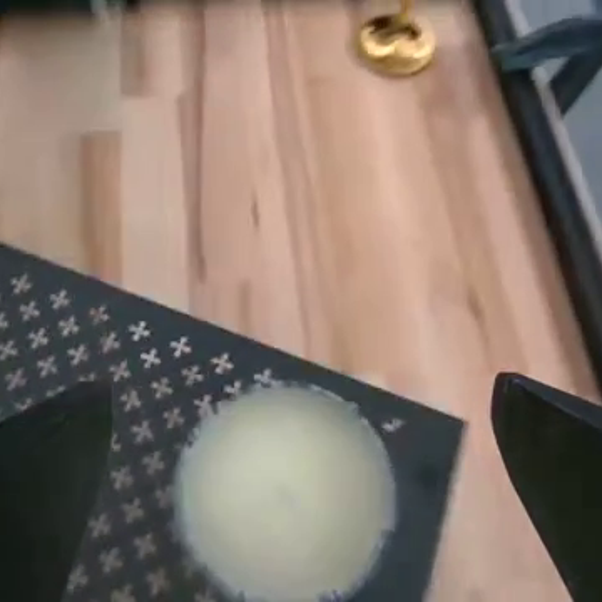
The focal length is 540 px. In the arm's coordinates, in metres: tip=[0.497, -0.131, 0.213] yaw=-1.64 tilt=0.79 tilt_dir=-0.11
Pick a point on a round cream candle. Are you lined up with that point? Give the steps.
Round cream candle: at (286, 487)
Going straight down, the gripper lands at: (286, 441)
Gap right in the picture ≈ 0.000 m
Gap up in the picture ≈ -0.013 m
Picture right, in the arm's axes = (cos(yaw), sin(yaw)) = (cos(-1.64), sin(-1.64)) = (-0.069, -0.998)
Picture up, in the arm's axes = (-sin(yaw), cos(yaw)) = (0.998, -0.069)
Move = gap right · picture right + gap up · picture up = 0.000 · (-0.069, -0.998) + (-0.013) · (0.998, -0.069) = (-0.013, 0.001) m
New position = tip + move = (0.497, -0.131) + (-0.013, 0.001) = (0.484, -0.130) m
Distance to move = √((-0.013)² + 0.001²) = 0.013 m
Lined up (within 0.02 m)? 0.013 < 0.02, so yes
